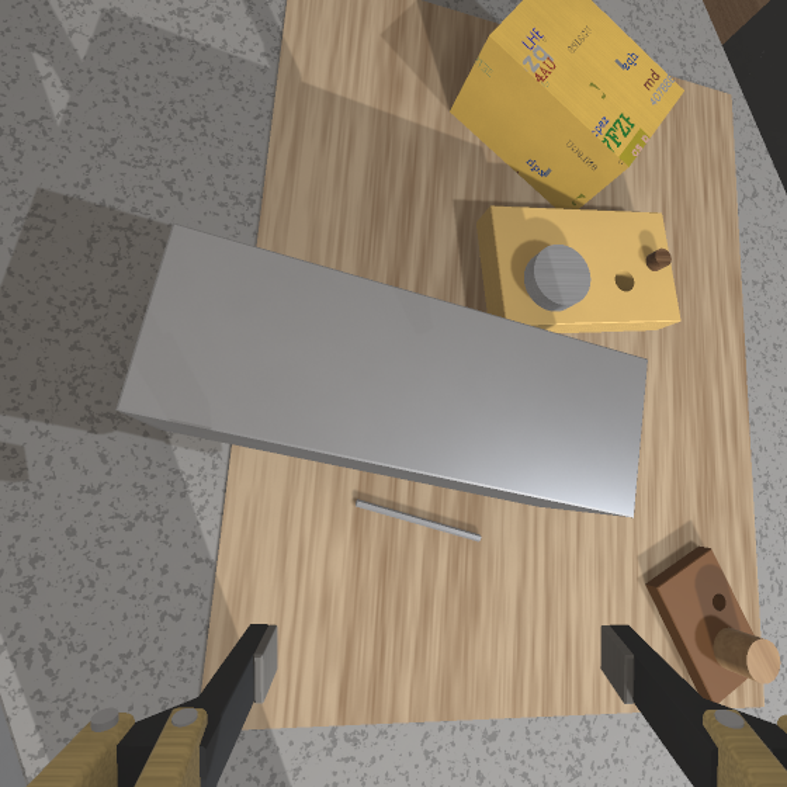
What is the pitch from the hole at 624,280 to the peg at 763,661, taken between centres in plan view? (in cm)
21.4 cm
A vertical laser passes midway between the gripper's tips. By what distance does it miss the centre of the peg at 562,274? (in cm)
18.1 cm
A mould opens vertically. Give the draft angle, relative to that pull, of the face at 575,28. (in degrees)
90°
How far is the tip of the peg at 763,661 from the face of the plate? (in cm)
2.0 cm
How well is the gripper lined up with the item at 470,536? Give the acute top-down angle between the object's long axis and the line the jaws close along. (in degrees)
16°
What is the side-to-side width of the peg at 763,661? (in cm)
2.2 cm
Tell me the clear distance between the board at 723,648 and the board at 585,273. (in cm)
13.1 cm
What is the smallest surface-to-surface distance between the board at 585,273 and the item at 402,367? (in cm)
2.0 cm
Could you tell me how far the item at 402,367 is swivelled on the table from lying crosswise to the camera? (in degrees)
11°
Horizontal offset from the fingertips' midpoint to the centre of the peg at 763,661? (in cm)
21.5 cm
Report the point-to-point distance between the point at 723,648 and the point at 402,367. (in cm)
24.5 cm
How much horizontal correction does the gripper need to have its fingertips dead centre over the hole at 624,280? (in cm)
21.5 cm
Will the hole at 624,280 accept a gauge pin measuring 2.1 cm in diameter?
No
